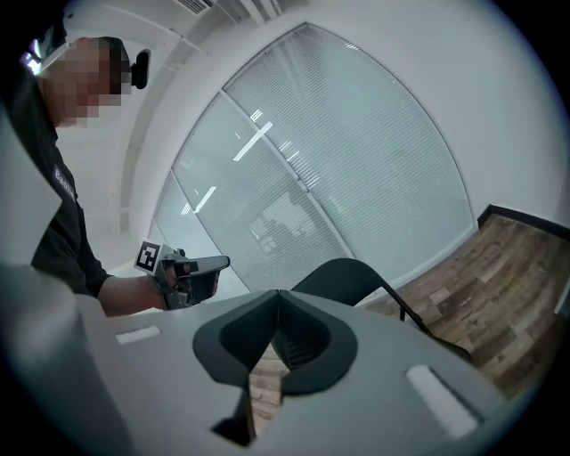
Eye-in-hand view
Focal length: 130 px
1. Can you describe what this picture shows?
A fisheye view past black gripper fingers shows a person in a dark shirt holding a device with a square black-and-white marker, in a room with glass partitions and a black chair.
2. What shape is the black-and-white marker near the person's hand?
Square
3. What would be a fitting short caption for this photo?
Fisheye gripper view of an office
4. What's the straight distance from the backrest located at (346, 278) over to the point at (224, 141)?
1.392 metres.
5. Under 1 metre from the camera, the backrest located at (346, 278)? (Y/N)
Y.
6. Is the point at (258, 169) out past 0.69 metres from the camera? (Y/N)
Y.
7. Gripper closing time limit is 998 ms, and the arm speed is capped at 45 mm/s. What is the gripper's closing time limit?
The gripper's closing time limit is 998 ms.
